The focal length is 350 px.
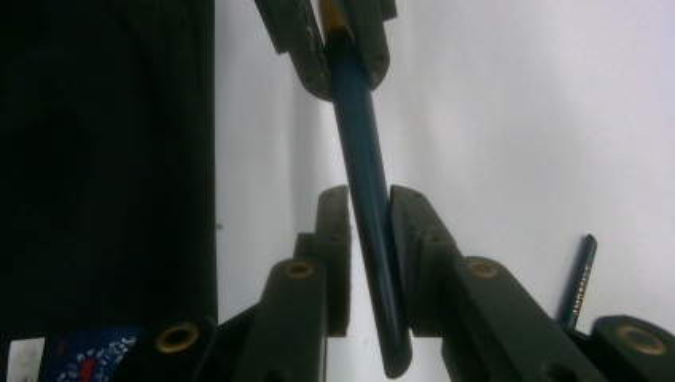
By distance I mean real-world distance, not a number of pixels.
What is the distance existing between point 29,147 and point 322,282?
209 mm

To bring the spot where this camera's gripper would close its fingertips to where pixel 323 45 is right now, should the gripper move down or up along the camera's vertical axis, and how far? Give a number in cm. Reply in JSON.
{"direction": "up", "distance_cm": 5.5}

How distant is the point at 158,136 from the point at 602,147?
0.24 metres

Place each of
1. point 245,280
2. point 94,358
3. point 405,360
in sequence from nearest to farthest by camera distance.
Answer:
point 405,360
point 245,280
point 94,358

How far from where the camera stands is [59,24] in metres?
0.20

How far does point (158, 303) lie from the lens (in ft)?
0.62

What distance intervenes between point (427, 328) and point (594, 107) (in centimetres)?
16.8

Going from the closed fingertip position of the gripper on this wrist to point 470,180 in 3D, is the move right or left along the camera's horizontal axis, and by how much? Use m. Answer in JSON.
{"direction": "right", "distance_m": 0.057}

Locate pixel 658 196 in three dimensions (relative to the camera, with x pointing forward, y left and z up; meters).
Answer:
(0.170, -0.159, -0.003)

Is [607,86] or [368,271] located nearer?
[368,271]

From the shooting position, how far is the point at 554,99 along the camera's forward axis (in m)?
0.18

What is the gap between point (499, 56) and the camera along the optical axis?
18.4cm

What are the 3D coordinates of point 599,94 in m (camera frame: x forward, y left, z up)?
(0.180, -0.137, 0.050)

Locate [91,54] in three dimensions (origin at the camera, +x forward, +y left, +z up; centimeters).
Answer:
(20.3, 14.5, 8.0)

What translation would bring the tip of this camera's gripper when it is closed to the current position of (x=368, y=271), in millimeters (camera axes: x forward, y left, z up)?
(-22, 1, -14)

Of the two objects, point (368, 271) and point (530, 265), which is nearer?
point (368, 271)

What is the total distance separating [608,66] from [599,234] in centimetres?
9.1

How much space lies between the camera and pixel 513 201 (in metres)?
0.17

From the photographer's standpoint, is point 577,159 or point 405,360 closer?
point 405,360

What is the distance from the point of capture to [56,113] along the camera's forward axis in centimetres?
19.5

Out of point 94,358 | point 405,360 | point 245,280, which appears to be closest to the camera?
point 405,360

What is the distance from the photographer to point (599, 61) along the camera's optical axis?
183mm

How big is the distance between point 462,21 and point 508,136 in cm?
6.8

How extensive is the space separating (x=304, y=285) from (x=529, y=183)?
148mm

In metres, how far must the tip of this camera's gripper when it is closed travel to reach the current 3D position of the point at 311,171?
0.07

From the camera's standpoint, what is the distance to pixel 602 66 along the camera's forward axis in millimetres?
183

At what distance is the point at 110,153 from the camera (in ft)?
0.64
